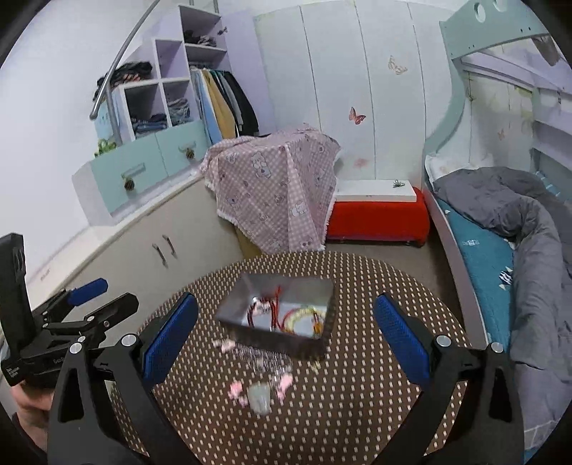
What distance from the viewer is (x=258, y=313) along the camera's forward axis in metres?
0.34

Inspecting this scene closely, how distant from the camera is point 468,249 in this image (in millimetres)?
697

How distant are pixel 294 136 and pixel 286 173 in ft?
1.01

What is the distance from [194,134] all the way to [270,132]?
2.101ft

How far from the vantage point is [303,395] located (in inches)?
8.49

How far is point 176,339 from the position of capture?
80 mm

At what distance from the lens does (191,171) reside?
43.36 inches

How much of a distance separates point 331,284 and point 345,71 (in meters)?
1.54

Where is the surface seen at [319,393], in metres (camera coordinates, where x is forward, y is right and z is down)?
(0.214, 0.041, 0.194)

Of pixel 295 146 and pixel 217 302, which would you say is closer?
pixel 217 302

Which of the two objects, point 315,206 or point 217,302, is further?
point 315,206

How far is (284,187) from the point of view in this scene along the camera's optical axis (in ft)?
3.35

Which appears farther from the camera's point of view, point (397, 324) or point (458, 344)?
point (458, 344)

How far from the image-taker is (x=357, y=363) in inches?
9.41

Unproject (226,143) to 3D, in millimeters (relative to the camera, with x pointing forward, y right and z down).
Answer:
(1162, -334, -516)

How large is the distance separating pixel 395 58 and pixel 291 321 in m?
1.67

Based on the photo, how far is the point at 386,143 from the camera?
1389mm
